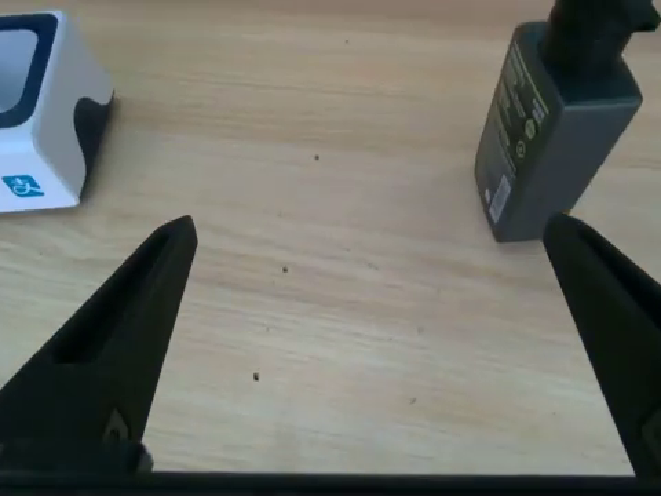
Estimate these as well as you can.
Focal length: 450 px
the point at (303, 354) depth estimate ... 0.221 metres
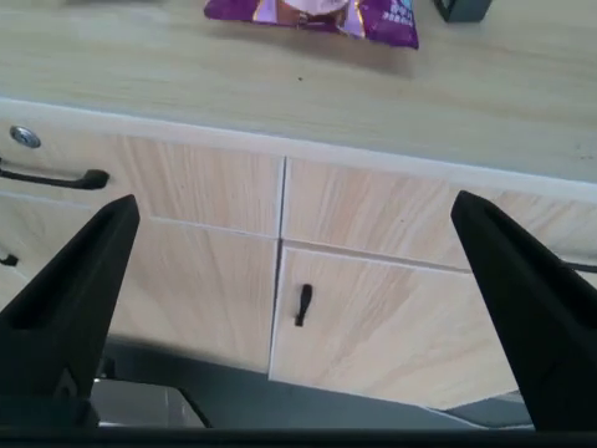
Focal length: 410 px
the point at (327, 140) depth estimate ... 0.268 metres
